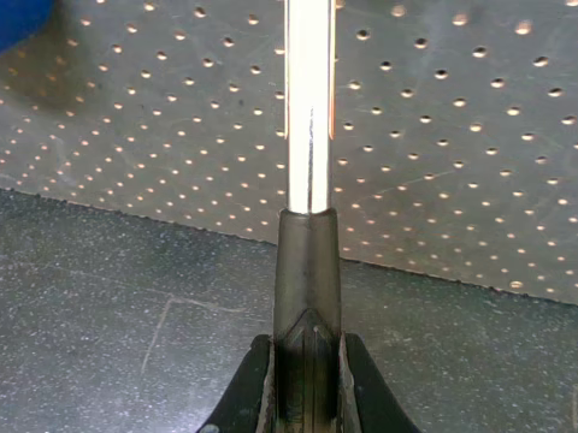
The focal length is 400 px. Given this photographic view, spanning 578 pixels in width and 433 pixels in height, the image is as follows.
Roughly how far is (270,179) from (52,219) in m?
0.212

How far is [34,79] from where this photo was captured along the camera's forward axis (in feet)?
0.816

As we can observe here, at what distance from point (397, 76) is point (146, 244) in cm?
24.3

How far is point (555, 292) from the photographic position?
281mm

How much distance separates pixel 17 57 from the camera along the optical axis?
23.8 centimetres

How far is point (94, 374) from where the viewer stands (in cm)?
28.9

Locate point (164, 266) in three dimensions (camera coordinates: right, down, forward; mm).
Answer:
(-100, 41, 323)

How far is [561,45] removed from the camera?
15.6 centimetres

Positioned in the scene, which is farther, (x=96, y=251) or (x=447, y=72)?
(x=96, y=251)

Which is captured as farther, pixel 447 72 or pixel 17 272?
pixel 17 272

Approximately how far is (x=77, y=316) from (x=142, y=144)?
14.7 cm

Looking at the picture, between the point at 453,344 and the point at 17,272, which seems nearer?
the point at 453,344

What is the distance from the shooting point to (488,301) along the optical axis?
0.970ft

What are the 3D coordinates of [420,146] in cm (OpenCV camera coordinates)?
(7.2, -3.8, 21.2)

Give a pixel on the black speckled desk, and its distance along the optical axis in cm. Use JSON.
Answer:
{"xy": [68, 325], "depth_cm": 30.6}

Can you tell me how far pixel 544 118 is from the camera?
7.17 inches

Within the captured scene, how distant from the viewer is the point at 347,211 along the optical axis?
10.61 inches

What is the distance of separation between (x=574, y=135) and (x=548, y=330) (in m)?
0.168
